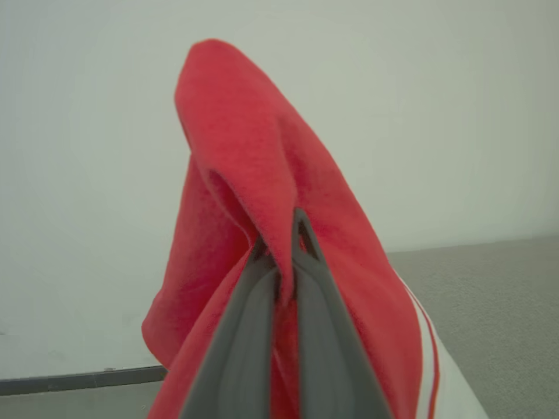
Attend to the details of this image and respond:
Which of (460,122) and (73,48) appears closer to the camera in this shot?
(73,48)

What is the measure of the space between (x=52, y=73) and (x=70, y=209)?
223mm

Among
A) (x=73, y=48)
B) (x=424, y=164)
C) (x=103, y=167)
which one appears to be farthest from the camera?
(x=424, y=164)

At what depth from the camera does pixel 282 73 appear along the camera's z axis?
45.9cm

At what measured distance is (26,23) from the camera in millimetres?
378

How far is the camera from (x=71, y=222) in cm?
50.6

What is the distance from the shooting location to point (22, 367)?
0.63 metres

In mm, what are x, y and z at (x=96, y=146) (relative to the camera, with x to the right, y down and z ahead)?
(-299, -103, 460)

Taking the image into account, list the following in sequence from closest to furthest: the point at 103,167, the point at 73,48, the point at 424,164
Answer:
1. the point at 73,48
2. the point at 103,167
3. the point at 424,164

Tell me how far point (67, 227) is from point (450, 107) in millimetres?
732

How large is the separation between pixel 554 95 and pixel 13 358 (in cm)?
127.5

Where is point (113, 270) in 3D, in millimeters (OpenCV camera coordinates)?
(-330, 121, 561)

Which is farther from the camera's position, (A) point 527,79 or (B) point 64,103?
(A) point 527,79

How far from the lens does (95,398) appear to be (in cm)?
59.5

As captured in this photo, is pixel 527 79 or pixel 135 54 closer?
pixel 135 54

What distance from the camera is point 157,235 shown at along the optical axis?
54.3cm

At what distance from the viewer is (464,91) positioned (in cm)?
51.8

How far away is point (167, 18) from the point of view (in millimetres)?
407

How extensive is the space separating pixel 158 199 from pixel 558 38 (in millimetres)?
784

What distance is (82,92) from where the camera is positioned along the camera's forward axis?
1.394 feet

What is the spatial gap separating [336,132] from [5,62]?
0.52 metres

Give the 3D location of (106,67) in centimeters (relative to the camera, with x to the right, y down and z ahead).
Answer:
(-26.0, -21.4, 41.7)

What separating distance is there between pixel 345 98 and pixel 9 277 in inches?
28.27
